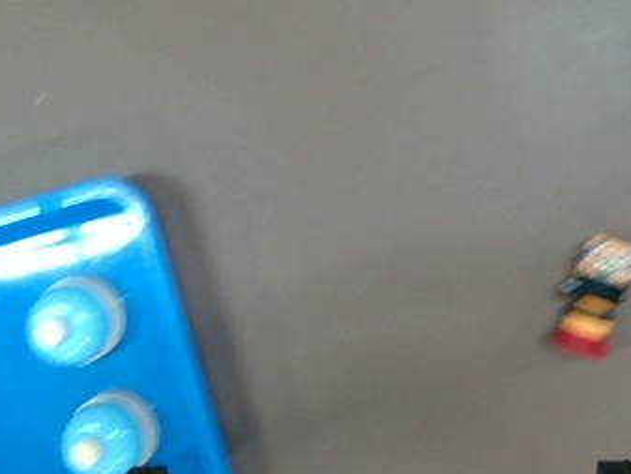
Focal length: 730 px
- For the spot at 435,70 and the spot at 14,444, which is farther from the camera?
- the spot at 14,444
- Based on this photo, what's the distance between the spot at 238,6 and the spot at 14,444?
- around 38.3cm
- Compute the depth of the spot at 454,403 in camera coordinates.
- around 51.6cm
